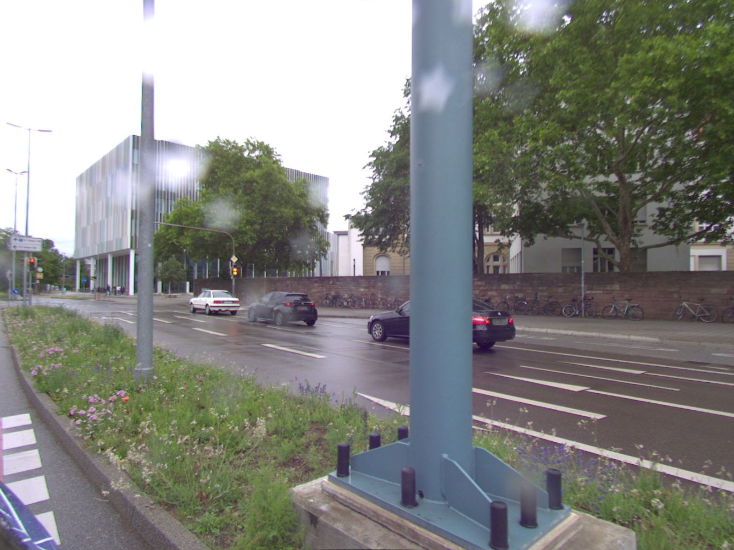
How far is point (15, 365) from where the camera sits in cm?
795

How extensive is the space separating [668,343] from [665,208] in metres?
14.0

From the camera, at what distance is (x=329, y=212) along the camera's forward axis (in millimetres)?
45519

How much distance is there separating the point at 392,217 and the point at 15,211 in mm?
49515

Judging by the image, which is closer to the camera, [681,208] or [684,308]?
[684,308]

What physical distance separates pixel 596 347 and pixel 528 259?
19165 mm

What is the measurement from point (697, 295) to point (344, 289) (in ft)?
68.0

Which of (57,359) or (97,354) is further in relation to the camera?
(97,354)

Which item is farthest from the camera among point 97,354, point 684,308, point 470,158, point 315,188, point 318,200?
point 315,188

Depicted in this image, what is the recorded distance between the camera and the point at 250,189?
146ft

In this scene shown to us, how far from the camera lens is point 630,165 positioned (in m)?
20.6

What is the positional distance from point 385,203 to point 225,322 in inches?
436

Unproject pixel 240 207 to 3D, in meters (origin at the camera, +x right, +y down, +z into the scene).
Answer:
(-10.87, -5.59, 39.22)

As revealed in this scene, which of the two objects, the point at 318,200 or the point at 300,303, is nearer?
the point at 300,303

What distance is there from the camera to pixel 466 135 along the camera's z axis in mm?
2199

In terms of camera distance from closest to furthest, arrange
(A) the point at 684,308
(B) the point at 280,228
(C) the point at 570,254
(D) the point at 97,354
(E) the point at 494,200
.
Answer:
(D) the point at 97,354
(E) the point at 494,200
(A) the point at 684,308
(C) the point at 570,254
(B) the point at 280,228

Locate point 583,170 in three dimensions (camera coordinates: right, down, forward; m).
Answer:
(8.39, -3.93, 17.67)

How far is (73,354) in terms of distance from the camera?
852 centimetres

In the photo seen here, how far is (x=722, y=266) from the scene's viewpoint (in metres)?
43.2

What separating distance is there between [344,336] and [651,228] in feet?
82.3

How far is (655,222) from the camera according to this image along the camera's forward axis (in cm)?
3060

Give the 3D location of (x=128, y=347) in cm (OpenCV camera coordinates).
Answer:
(-476, 140, 917)

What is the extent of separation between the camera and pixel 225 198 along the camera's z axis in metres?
40.6
